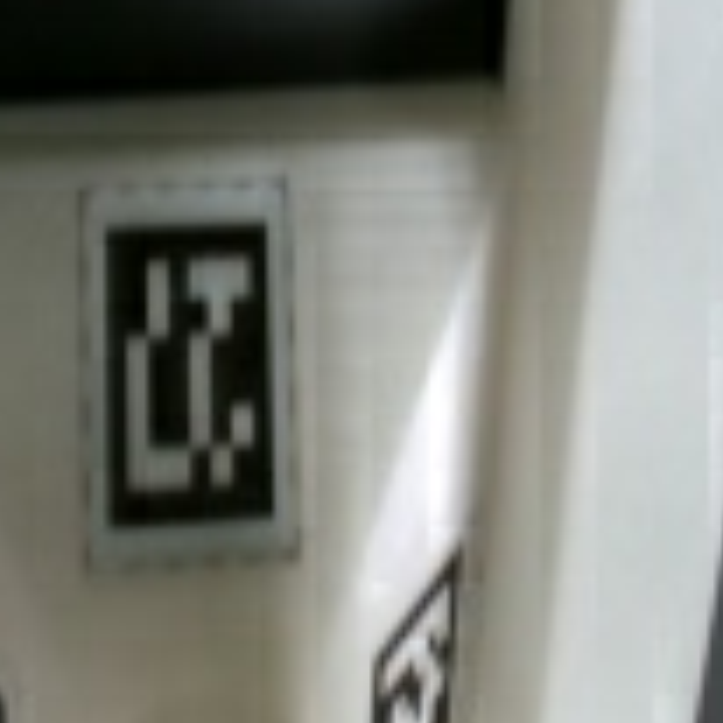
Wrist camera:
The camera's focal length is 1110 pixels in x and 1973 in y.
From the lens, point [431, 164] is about 14.2 cm away.
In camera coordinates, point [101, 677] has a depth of 14.0 cm.
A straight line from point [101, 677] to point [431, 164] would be 5.6 cm long.
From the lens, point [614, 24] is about 12.1 cm away.
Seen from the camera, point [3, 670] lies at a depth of 14.0 cm.
